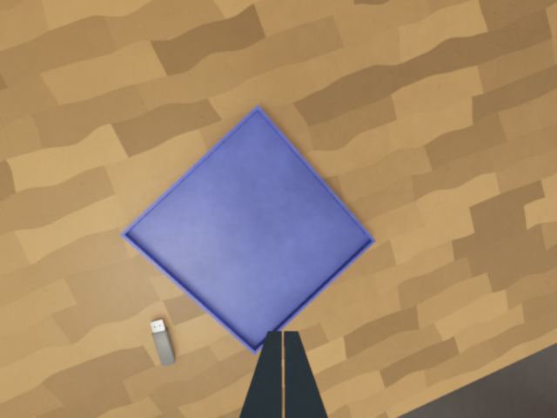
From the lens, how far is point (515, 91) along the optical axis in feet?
0.926

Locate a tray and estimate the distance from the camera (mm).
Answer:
(250, 232), 263 mm

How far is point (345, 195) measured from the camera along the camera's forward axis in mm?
273

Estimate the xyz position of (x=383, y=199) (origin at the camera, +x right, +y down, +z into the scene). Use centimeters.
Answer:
(11.4, -1.0, 28.0)

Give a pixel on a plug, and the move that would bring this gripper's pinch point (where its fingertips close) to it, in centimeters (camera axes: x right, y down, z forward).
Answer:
(163, 342), offset (-12.0, 8.1, 15.4)

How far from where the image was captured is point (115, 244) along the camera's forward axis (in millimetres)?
251

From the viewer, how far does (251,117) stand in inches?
9.75

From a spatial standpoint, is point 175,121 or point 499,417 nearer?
point 175,121

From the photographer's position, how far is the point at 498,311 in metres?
0.318

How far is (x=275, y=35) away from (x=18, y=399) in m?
0.442

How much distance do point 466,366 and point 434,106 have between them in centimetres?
31.9

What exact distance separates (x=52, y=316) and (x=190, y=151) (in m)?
0.211

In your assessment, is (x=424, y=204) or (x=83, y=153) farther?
(x=424, y=204)

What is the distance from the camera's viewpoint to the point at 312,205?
0.267 meters

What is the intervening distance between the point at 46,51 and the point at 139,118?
0.091 m

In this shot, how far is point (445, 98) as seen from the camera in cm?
27.3

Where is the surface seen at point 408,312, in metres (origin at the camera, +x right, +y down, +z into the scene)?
(0.153, 0.122, 0.302)

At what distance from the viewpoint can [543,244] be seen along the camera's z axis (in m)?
0.313

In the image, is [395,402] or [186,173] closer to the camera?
[186,173]
